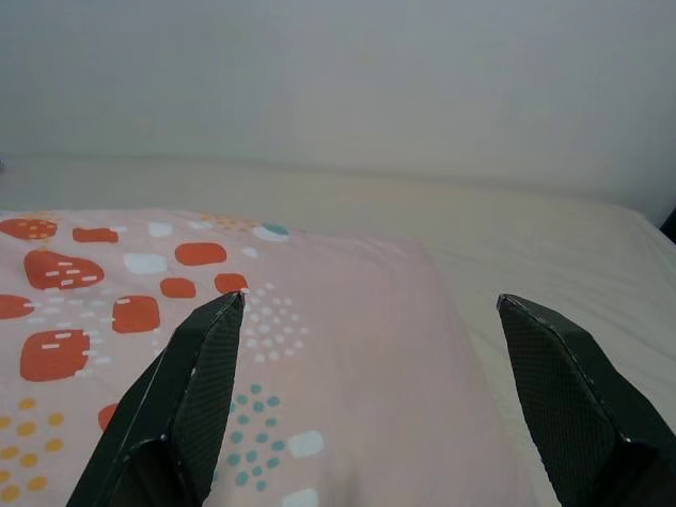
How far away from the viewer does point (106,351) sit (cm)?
26.8 cm
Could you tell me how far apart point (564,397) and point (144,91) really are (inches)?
36.3 in
